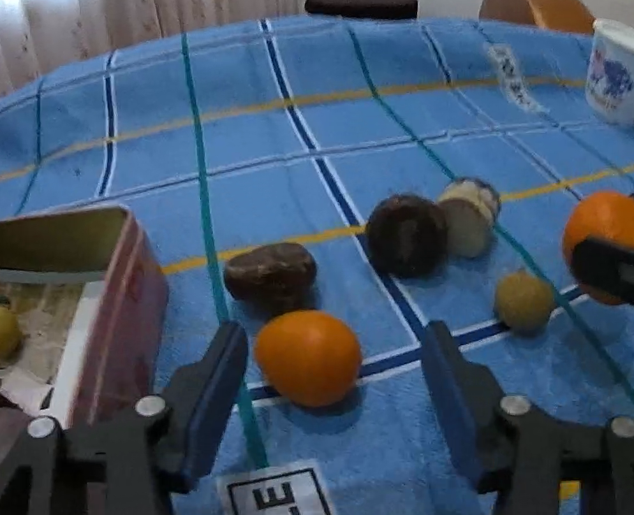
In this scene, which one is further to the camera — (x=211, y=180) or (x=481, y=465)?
(x=211, y=180)

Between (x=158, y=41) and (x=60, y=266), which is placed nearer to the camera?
(x=60, y=266)

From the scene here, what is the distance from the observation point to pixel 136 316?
0.476 ft

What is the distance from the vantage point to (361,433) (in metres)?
0.132

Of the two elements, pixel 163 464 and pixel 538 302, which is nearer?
pixel 163 464

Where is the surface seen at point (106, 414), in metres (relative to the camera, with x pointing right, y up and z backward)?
(-0.070, -0.053, -0.108)

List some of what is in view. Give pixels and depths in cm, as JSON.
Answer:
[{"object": "small tan fruit", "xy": [523, 301], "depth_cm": 14.8}, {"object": "tin", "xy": [132, 255], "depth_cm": 14.8}, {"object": "dark brown fruit", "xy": [271, 274], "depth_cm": 15.5}]

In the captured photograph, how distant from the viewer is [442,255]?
0.579ft

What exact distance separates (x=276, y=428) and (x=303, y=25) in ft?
1.112

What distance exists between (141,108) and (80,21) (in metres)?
0.954

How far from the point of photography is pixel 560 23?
36.71 inches

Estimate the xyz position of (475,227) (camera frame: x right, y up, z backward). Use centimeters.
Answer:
(7.6, 1.4, -17.5)

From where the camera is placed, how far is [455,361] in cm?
9.5

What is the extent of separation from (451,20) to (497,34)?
0.053 metres

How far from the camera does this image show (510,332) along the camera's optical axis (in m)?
0.157

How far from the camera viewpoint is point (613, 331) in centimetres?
14.9

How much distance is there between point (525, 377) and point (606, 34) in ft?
1.181

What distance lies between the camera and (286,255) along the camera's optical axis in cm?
16.5
